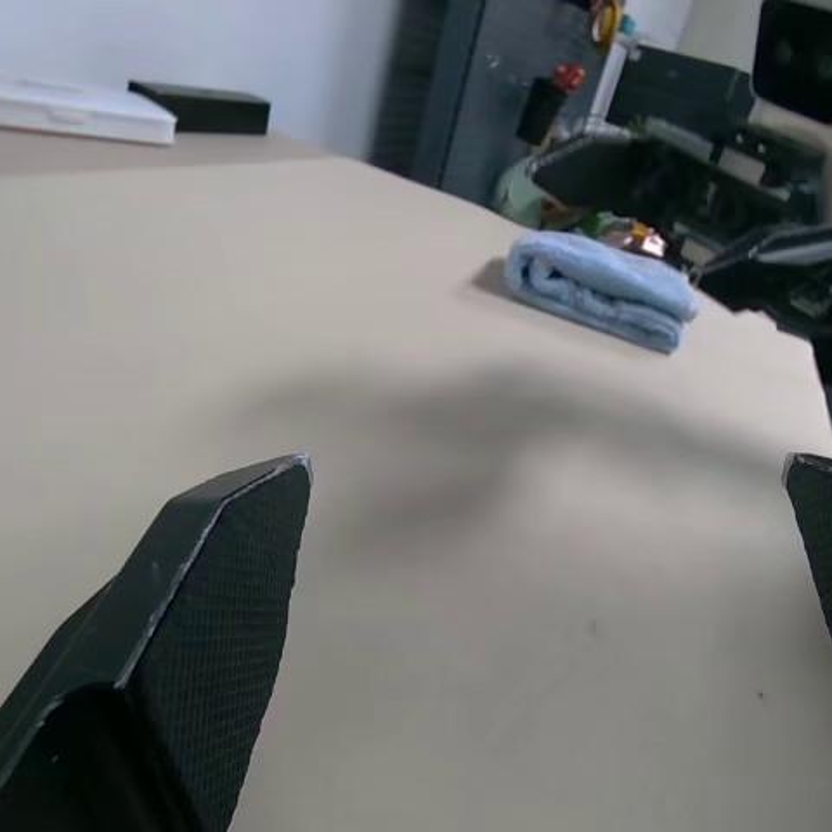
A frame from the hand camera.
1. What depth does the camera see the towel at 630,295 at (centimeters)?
About 53.0 cm
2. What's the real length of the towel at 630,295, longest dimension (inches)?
About 5.9 in
